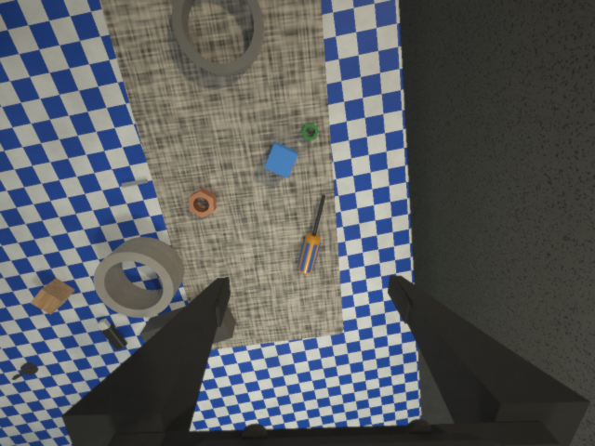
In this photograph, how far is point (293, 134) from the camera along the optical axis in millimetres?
383

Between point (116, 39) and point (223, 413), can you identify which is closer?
point (116, 39)

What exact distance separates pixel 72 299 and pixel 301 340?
1.198ft

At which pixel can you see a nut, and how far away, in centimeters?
[197, 208], 40.1 centimeters

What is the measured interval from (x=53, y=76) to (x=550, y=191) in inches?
27.33

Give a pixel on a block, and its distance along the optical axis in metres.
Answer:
(281,160), 0.362 metres

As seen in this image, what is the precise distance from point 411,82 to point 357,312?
0.703 meters

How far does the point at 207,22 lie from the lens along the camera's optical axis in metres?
0.335

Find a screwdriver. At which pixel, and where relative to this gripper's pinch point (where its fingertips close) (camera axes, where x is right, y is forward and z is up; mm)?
(310, 245), offset (13, 279, -4)

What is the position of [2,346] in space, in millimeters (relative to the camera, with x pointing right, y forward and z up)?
(-476, 479, -199)

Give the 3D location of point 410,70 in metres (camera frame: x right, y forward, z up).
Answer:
(0.322, 0.847, 0.436)

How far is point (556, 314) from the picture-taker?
1.616 feet

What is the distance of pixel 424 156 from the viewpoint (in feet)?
2.843

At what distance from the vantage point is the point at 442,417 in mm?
1863

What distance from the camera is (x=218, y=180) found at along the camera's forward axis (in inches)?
15.73

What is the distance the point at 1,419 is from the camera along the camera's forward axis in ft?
1.758

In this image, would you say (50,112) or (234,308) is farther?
(234,308)

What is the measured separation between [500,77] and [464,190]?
0.838 ft

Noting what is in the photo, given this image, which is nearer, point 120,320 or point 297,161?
point 297,161

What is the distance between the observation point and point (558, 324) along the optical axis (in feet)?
1.617
